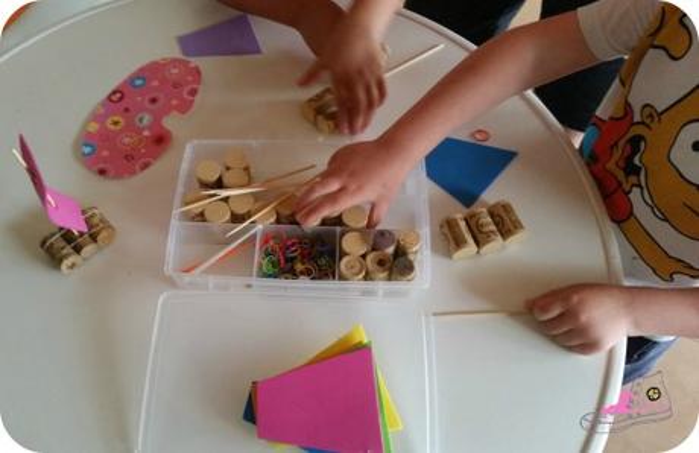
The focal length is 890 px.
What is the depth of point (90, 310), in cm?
78.6
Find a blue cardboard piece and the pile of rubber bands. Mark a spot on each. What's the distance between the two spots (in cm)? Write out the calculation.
Blue cardboard piece: pixel (467, 167), depth ≈ 88.6 cm
Pile of rubber bands: pixel (297, 257), depth ≈ 81.6 cm
Gap across the image ≈ 18.7 cm
Depth gap = 88.6 - 81.6 = 7.0 cm
Distance = sqrt(gap across the image^2 + depth gap^2) = sqrt(18.7^2 + 7.0^2) = 20.0 cm
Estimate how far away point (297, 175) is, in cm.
87.1
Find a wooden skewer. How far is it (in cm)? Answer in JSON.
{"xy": [242, 189], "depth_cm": 83.5}
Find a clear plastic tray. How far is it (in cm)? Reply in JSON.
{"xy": [246, 256], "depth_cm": 82.8}
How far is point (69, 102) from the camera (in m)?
0.910
